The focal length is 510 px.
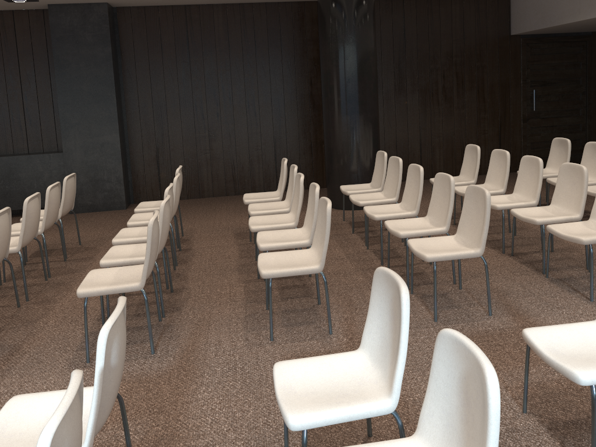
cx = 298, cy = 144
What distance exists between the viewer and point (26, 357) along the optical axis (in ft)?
11.3

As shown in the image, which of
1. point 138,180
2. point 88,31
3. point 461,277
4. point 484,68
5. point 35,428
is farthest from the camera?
point 484,68

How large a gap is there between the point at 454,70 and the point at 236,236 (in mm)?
5064

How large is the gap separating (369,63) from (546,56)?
4178mm

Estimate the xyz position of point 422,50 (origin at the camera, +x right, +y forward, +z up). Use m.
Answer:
(2.16, 8.81, 1.62)

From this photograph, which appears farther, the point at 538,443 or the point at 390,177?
the point at 390,177

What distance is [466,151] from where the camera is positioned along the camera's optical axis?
258 inches

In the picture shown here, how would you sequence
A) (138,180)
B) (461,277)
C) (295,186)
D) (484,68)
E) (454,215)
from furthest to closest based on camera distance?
1. (484,68)
2. (138,180)
3. (454,215)
4. (295,186)
5. (461,277)

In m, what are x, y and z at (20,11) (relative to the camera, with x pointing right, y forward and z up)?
(-4.26, 7.81, 2.03)

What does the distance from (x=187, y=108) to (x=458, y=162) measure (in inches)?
190

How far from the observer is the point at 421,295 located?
4101mm

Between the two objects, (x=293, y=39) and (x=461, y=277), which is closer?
(x=461, y=277)

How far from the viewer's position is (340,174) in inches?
279

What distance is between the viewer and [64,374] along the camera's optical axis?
10.5 feet

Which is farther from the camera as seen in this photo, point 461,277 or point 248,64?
point 248,64

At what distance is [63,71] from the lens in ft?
25.0

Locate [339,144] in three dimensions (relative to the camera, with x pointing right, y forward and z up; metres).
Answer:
(0.57, 7.04, 0.01)

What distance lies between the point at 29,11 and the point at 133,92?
1945 mm

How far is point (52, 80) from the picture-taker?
7971 mm

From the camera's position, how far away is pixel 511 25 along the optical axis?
896 centimetres

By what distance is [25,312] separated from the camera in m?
4.21

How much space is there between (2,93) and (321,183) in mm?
5262

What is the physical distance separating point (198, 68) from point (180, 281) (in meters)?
4.39
